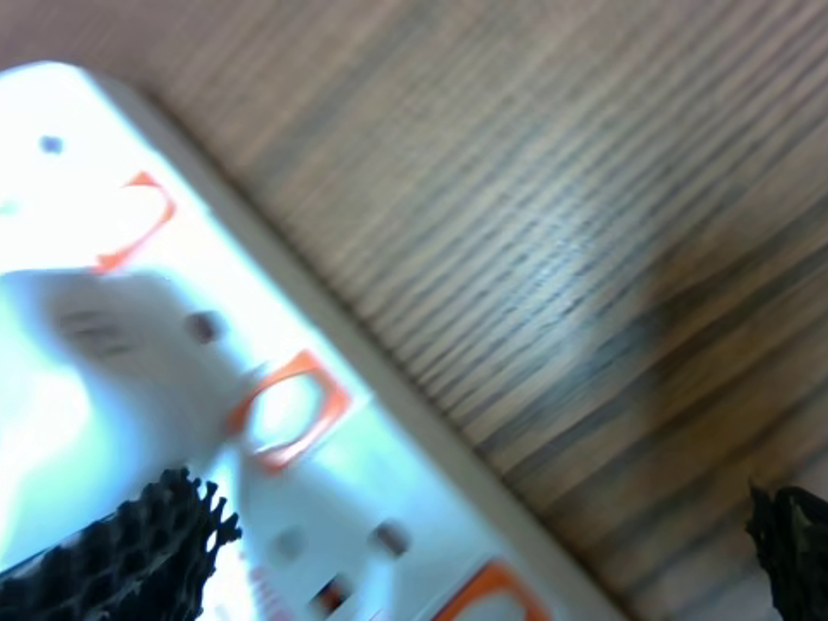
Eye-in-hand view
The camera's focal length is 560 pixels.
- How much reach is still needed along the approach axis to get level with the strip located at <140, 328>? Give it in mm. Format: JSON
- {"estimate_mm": 16}
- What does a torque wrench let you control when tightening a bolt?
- How much torque is applied
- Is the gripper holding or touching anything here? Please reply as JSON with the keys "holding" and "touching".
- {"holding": null, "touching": "can't tell"}
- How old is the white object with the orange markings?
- Can't tell from a photo.
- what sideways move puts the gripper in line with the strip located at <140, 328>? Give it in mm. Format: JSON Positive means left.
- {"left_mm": 63}
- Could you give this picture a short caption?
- Blurry close-up of a white, orange-marked object on wood grain
